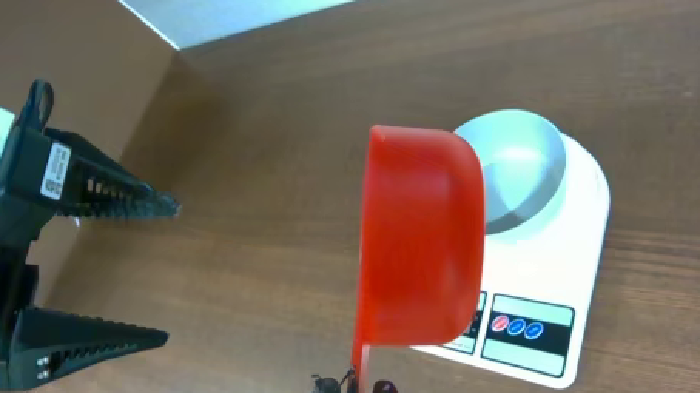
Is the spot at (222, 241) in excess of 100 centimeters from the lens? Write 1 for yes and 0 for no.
0

